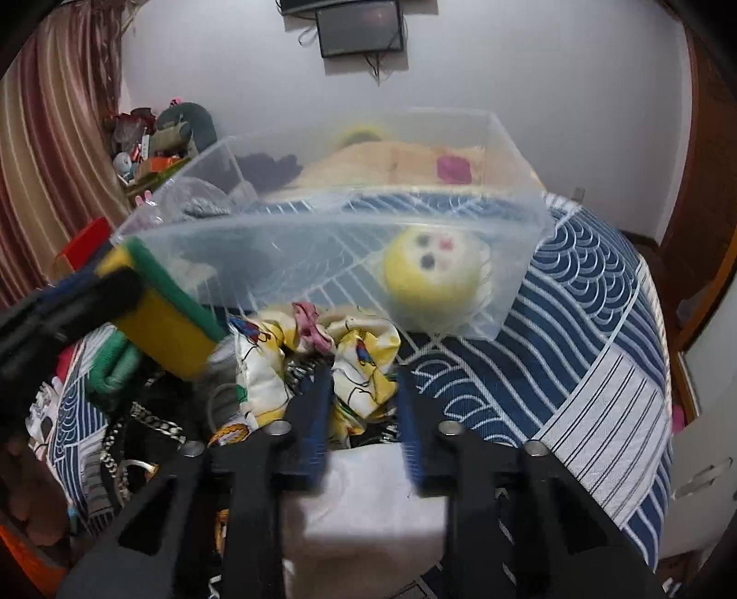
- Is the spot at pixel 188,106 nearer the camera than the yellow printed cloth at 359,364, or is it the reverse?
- The yellow printed cloth at 359,364 is nearer the lens.
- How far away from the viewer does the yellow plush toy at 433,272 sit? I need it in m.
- Somewhere near 0.106 meters.
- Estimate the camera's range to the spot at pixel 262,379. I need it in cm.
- Its depth is about 10.2 centimeters.
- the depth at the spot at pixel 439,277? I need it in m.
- It's 0.108 meters away.
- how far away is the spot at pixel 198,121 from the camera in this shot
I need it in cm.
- About 119.1 centimeters from the camera.
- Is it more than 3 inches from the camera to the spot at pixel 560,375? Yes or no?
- Yes
